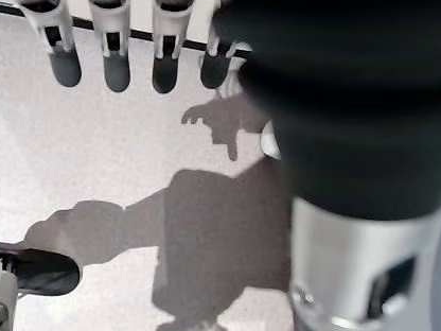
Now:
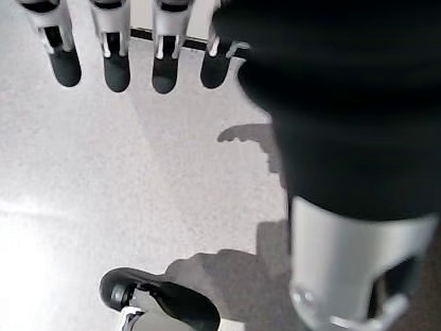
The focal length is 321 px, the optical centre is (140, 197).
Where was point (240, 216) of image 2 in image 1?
[98, 181]
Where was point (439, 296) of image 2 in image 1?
[266, 229]
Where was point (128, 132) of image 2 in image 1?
out of view
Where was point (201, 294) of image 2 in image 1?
[63, 255]
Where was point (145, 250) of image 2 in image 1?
[5, 223]
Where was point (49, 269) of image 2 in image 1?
out of view
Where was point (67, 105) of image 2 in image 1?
out of view
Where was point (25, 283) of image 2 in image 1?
out of view
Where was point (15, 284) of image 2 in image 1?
out of view
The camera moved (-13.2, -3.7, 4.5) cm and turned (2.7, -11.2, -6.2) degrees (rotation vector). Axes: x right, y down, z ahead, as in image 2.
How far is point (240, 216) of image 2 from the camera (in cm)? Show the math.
Same point in image 1: (98, 181)
Lens distortion: small
Corrected for the turn = (98, 181) rotated by (-2.7, 11.2, 6.2) degrees = (162, 195)
Shift in x = 162 - 240 = -78 px
Pixels from centre = 162 - 140 = 22 px
Depth = (focal length · move right - pixels from centre · move ahead) / shift = (321 · (-13.2) - 22 · 4.5) / (-78) = (-4237.2 - 99) / (-78) = -4336.2 / (-78) = 55.6 cm
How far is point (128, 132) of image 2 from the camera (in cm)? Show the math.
Same point in image 1: out of view, so can't triangulate
Depth ≈ 58.4 cm
